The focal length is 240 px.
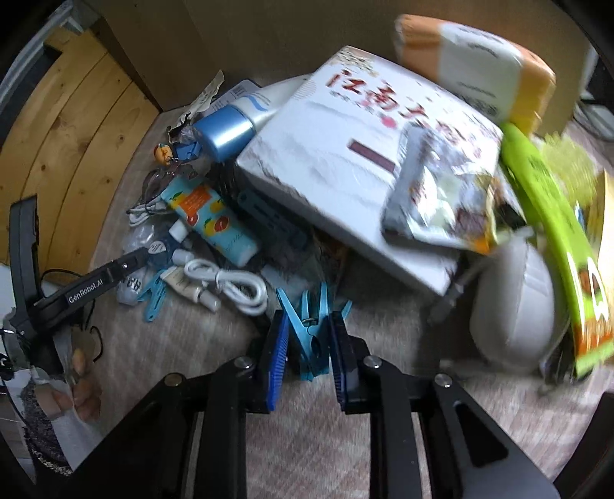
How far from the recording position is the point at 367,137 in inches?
4.30

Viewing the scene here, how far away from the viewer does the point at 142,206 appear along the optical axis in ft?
0.66

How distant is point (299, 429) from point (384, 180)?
0.17m

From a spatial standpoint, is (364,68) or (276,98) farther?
(276,98)

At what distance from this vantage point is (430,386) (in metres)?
0.06

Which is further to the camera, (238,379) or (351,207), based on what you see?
(351,207)

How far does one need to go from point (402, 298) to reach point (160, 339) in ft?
0.71

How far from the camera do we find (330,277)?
0.478 feet

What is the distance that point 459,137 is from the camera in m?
0.10

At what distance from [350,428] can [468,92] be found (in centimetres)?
23.9

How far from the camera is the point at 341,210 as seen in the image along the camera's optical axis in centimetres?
10.8

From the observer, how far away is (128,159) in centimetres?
29.3

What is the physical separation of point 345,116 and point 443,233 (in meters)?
0.08

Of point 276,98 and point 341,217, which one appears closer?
point 341,217

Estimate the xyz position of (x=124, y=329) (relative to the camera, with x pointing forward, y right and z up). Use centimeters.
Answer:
(20.9, -21.8, -8.7)

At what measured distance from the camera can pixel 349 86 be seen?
11.3 centimetres

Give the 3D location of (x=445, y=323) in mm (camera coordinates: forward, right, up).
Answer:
(125, 85, -41)

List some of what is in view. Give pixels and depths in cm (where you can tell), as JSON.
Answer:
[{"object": "coiled white cable", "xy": [230, 284]}, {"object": "light blue clothespin", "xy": [307, 337], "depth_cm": 11.9}, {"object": "blue-capped bottle", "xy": [226, 132], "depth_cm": 12.9}, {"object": "orange-patterned tube", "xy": [209, 218], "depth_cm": 16.2}, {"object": "white box", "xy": [338, 164], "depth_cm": 11.0}]
